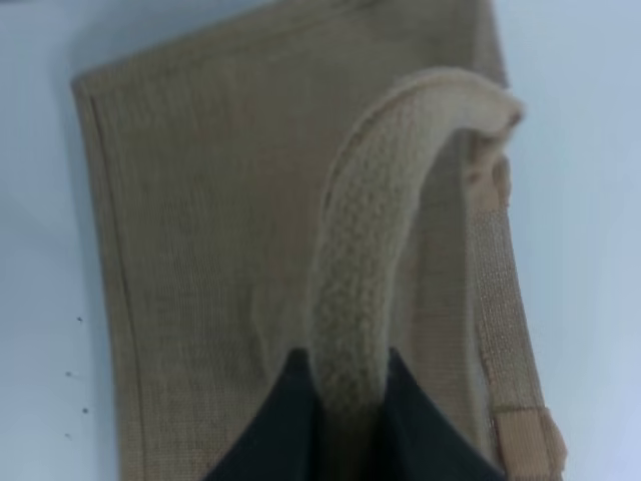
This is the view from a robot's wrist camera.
Operator: How far off is pixel (150,311) from pixel (566,441)? (in cm) Roughly is fine. Return JSON.
Robot: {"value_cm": 28}
Operator: I want to know how far pixel (202,347) is from the camera. (in cm) Roughly is fine. Return JSON.
Robot: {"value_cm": 41}
Operator: From this vantage point, how far off is pixel (502,150)? (in cm) Roughly is fine. Return JSON.
Robot: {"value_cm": 40}
Operator: How far into the scene is pixel (76,389), counting from the camera? (in cm) Roughly is fine. Return JSON.
Robot: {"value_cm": 42}
Operator: How much distance separates the camera from pixel (388,45)? (in cm) Roughly is fine. Return JSON.
Robot: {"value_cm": 40}
